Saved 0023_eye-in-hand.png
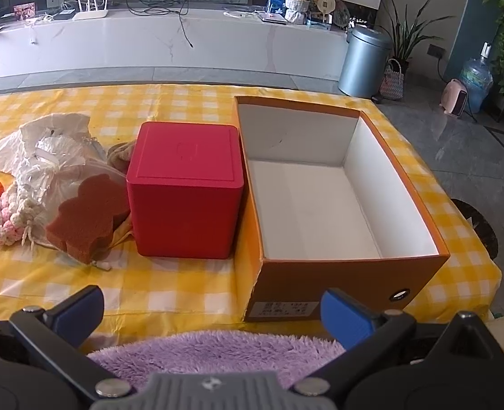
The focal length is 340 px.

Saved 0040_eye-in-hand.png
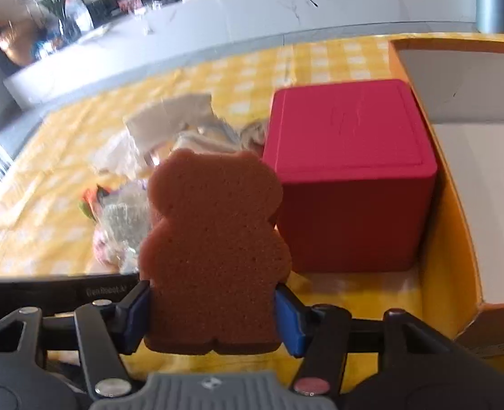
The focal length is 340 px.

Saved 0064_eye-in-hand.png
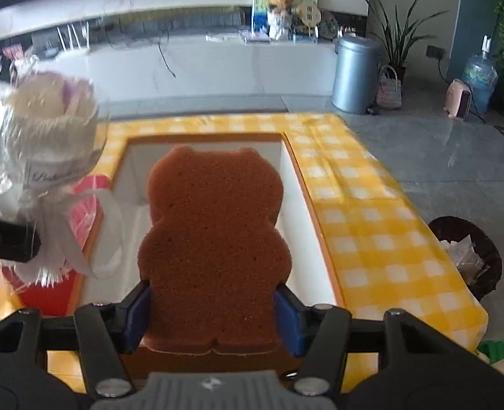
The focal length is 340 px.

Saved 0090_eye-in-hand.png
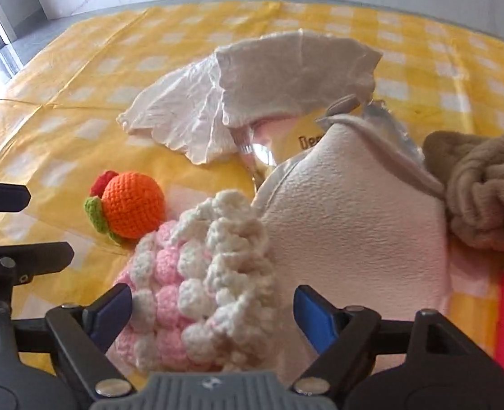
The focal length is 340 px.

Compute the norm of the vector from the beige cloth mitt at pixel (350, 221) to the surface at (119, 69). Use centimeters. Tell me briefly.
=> Best guess: 30.8cm.
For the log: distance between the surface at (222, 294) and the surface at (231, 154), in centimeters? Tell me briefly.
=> Best guess: 12.7cm.
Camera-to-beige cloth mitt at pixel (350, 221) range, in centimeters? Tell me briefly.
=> Approximately 16.9cm.
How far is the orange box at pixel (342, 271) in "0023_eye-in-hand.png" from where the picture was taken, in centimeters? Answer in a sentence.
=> Its depth is about 29.0cm.
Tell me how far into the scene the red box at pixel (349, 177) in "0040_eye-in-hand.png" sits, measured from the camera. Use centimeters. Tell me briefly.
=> Somewhere near 20.0cm.
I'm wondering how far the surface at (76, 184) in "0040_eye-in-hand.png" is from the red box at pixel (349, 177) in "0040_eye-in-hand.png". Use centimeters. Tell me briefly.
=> Around 42.3cm.
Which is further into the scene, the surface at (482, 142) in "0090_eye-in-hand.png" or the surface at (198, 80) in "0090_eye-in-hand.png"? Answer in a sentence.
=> The surface at (198, 80) in "0090_eye-in-hand.png" lies farther out.
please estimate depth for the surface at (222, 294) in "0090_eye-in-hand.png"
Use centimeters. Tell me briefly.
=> Depth: 13.1cm.
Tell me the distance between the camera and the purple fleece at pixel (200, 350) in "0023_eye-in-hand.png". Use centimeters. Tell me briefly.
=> Around 25.3cm.
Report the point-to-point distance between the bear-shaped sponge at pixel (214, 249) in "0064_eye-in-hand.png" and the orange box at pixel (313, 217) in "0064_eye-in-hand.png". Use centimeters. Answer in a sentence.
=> My estimate is 20.6cm.
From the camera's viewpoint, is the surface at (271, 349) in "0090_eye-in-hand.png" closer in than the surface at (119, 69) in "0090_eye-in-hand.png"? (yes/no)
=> yes
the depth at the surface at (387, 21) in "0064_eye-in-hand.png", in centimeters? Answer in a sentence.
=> It's 168.7cm away.
